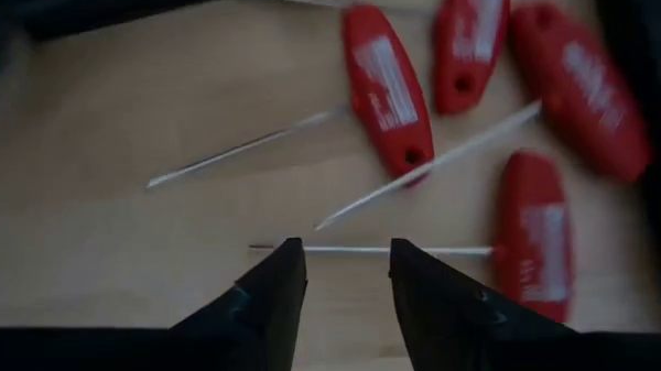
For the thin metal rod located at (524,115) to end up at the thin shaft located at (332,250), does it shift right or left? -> left
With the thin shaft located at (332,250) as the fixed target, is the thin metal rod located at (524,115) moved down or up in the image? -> down
